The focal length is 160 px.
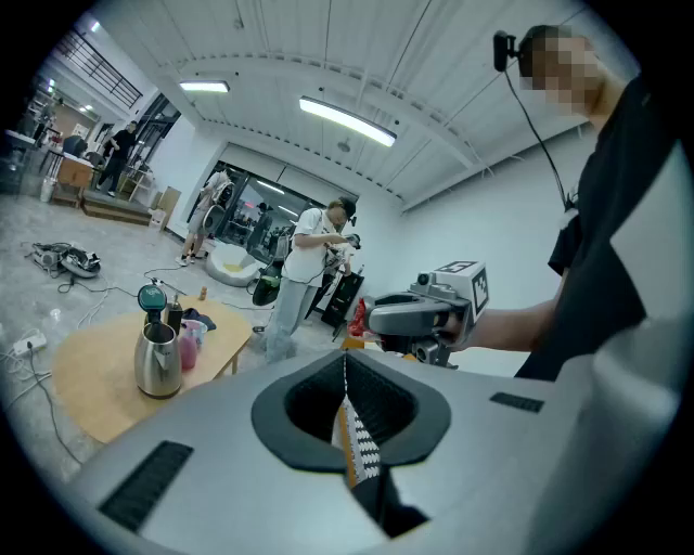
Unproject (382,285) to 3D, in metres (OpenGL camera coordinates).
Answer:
(0.740, -0.259, -3.271)

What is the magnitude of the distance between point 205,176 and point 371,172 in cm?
372.3

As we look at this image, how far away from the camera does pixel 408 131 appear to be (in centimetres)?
154.0

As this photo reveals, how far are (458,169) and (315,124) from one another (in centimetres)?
220.8

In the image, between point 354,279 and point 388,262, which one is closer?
point 354,279

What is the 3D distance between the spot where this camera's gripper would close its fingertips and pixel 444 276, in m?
0.159

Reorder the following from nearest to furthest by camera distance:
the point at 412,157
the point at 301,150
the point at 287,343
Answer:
the point at 287,343 → the point at 412,157 → the point at 301,150

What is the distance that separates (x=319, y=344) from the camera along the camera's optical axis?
197.7 cm

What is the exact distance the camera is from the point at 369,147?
84.39 inches

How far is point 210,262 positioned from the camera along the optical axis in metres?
2.132

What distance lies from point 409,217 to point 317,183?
201.6 cm

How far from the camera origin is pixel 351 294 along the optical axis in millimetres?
2633

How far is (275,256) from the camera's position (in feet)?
4.406

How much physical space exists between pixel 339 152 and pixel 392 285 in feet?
8.529

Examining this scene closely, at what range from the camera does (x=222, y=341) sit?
2.086ft

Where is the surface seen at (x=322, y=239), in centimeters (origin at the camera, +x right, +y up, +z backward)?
(-16.8, 24.5, -115.6)

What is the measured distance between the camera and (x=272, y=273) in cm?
133.1

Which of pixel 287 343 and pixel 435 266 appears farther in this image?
pixel 435 266

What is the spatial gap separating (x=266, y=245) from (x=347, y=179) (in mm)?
2197

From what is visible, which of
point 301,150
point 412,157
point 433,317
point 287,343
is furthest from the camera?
point 301,150

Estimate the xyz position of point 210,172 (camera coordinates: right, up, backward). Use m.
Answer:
(-3.170, 2.358, -2.823)

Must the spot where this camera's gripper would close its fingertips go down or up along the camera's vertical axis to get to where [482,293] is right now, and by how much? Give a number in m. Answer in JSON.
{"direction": "up", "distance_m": 0.027}

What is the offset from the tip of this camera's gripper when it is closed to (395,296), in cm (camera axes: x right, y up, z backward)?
(5.7, 2.2, -9.9)

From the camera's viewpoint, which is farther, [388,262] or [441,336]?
[388,262]

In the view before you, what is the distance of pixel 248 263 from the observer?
2774 mm

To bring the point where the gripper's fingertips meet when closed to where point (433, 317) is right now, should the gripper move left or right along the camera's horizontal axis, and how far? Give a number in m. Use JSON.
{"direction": "right", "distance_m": 0.084}

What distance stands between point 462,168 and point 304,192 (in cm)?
285.3
